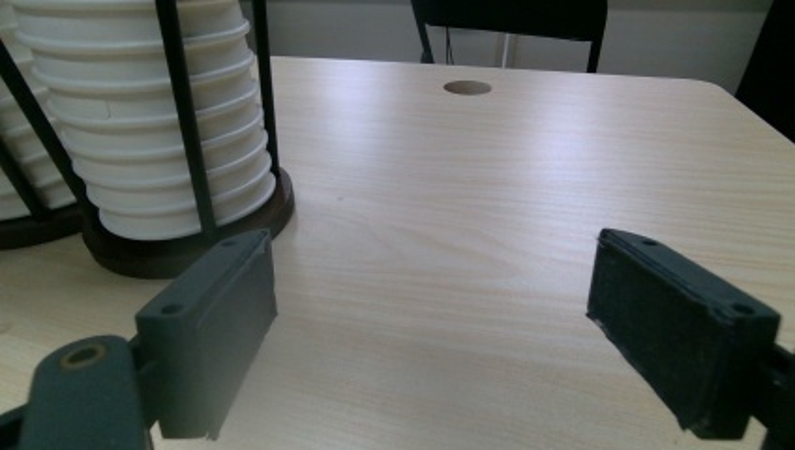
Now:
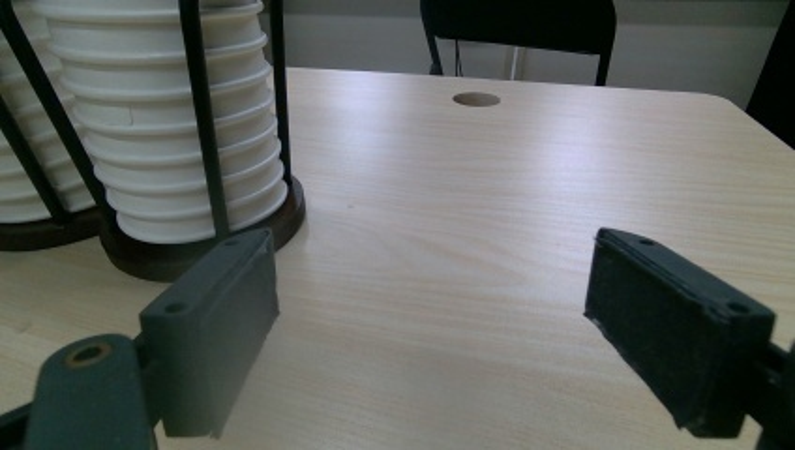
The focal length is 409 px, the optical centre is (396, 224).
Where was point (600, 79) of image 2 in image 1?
[592, 66]
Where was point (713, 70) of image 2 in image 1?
[703, 56]
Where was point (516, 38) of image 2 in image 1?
[507, 25]
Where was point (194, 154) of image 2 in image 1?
[176, 148]
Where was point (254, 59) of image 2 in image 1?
[236, 47]
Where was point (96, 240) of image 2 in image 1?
[78, 238]
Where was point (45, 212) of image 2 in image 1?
[24, 210]
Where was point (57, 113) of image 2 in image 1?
[31, 107]
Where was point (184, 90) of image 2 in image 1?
[163, 81]
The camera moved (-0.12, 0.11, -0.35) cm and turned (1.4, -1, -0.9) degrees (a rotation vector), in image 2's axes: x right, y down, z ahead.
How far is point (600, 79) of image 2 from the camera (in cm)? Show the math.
In image 1: (592, 66)
Lens distortion: small
Without the rotation = (592, 66) rotated by (-1.4, 1, 0.9) degrees = (601, 79)
Parallax in x = 601 - 600 = 1 px, too small to triangulate
Depth by eye ≈ 90.4 cm
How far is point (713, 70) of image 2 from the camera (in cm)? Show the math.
In image 1: (703, 56)
Lens distortion: small
Without the rotation = (703, 56) rotated by (-1.4, 1, 0.9) degrees = (714, 70)
Parallax in x = 714 - 713 = 1 px, too small to triangulate
Depth by eye ≈ 130.7 cm
